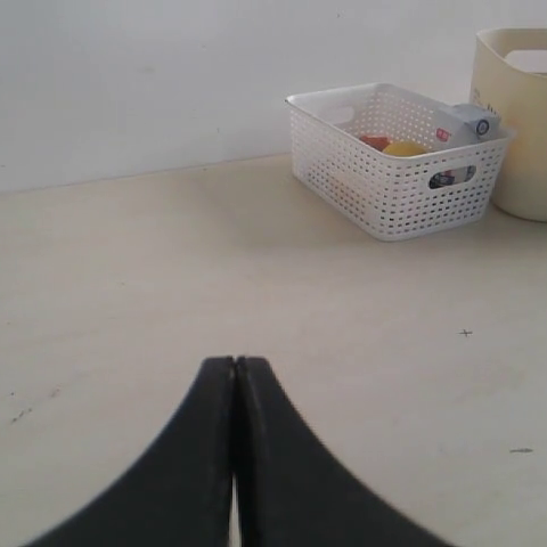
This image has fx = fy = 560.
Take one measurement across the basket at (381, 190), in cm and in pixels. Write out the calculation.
True size ≈ 22.4 cm
Opposite edges: (290, 126), (488, 200)
Size in the image = √((488 − 290)² + (200 − 126)²) = 211 px
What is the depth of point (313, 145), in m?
0.609
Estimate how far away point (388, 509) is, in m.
0.067
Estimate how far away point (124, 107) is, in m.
0.646
